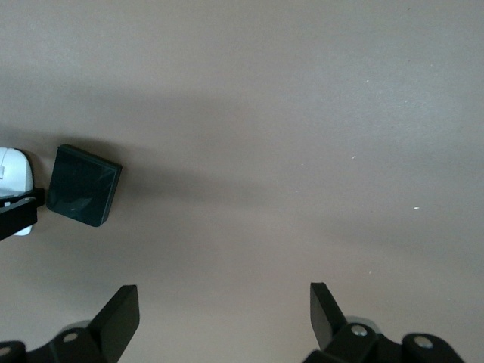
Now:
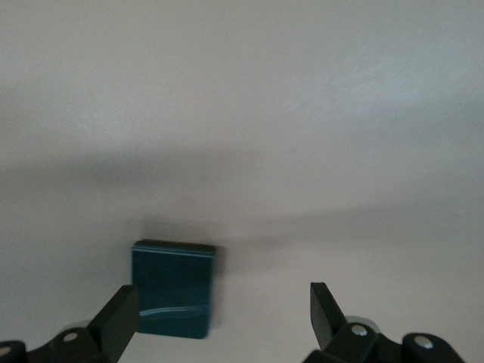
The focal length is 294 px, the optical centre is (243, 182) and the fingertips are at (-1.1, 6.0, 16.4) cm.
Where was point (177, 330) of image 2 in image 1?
[75, 214]
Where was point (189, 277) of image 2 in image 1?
[96, 180]
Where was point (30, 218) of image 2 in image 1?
out of view
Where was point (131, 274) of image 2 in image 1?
[52, 165]
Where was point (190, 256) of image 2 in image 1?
[101, 166]
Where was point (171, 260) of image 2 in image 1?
[85, 164]
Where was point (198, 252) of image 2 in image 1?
[107, 164]
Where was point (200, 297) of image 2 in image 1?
[101, 197]
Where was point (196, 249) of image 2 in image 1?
[106, 162]
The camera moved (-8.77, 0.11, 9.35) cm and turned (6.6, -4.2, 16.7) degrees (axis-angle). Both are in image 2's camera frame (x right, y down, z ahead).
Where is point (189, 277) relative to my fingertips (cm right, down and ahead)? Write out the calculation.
Match in image 1: (96, 180)
Lens distortion: small
Corrected for the turn = (96, 180) rotated by (-6.6, 4.2, -16.7) degrees = (130, 252)
Shift in x = 130 - 189 = -59 px
Pixels from centre = 130 - 243 = -113 px
Depth = (focal length * move right - pixels from centre * move ahead) / shift = (294 * (-8.77) - (-113) * 9.35) / (-59) = (-2578.38 - (-1056.55)) / (-59) = -1521.83 / (-59) = 25.8 cm
Right of the camera = (x - centre x) * depth / focal length = (189 - 243) * 25.8 / 294 = -4.7 cm
Down from the camera = (y - centre y) * depth / focal length = (277 - 182) * 25.8 / 294 = 8.3 cm
From the fingertips = (right, down, depth) - fingertips = (-4.7, 8.3, 25.8) - (-1.1, 6.0, 16.4) = (-3.6, 2.3, 9.4) cm
Between the fingers? no
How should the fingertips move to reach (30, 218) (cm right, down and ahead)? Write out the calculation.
Match in image 1: out of view, so can't triangulate
Depth by eye: about 26.5 cm
Right of the camera: about -19.5 cm
Down from the camera: about 3.2 cm
From the fingertips = (right, down, depth) - fingertips = (-19.5, 3.2, 26.5) - (-1.1, 6.0, 16.4) = (-18.4, -2.8, 10.1) cm
Between the fingers? no
